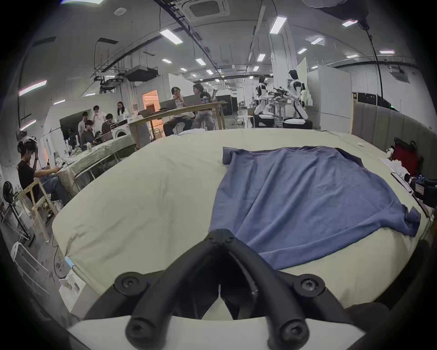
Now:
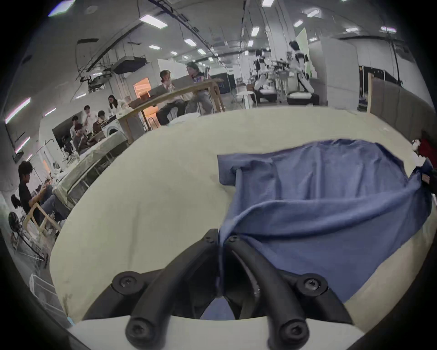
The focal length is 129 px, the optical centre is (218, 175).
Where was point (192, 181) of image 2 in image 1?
[205, 162]
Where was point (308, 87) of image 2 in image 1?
[303, 114]
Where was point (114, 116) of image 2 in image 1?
[125, 120]
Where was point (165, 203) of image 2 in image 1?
[188, 171]
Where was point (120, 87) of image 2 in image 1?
[130, 94]
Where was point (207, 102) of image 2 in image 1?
[210, 121]
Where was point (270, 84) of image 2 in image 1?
[270, 110]
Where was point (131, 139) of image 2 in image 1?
[138, 145]
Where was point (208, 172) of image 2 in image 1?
[215, 159]
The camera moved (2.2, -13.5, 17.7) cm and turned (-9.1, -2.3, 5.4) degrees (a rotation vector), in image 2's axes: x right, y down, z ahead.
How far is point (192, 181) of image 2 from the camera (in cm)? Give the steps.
Match in image 1: (205, 162)
Lens distortion: small
With the camera's turn undone = (205, 162) rotated by (9.1, 2.3, -5.4) degrees = (208, 142)
Disparity in y = 142 - 181 = -39 px
Pixels from centre = 142 - 175 = -33 px
Depth = (focal length · move down - pixels from centre · move ahead) / disparity = (129 · (-13.5) - (-33) · 17.7) / (-39) = (-1741.5 - (-584.1)) / (-39) = -1157.4 / (-39) = 29.7 cm
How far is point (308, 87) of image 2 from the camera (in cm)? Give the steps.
Match in image 1: (303, 114)
Lens distortion: too large to triangulate
Depth ≈ 184.1 cm
